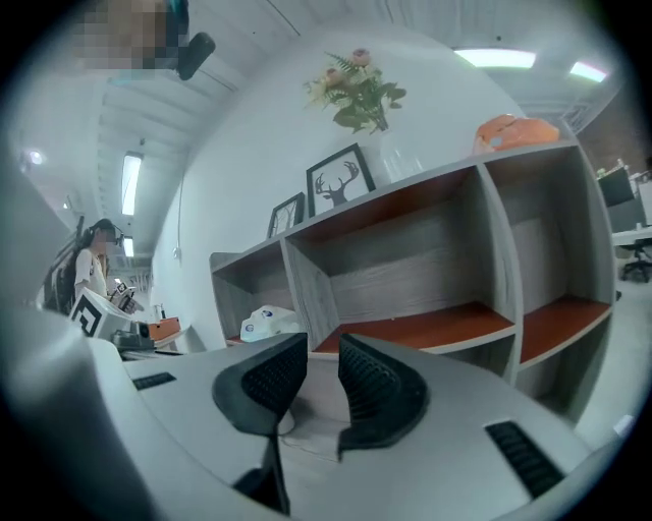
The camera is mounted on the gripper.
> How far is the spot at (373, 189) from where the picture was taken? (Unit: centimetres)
Looks like 27 centimetres.
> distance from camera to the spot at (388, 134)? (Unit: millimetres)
The spot at (388, 134) sits about 221 millimetres away.
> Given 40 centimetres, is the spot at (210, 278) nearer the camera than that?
No.
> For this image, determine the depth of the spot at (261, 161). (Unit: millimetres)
Roughly 508 millimetres from the viewpoint.
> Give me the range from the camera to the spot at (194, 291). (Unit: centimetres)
Depth: 85 centimetres.
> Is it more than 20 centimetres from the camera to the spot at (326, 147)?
Yes.
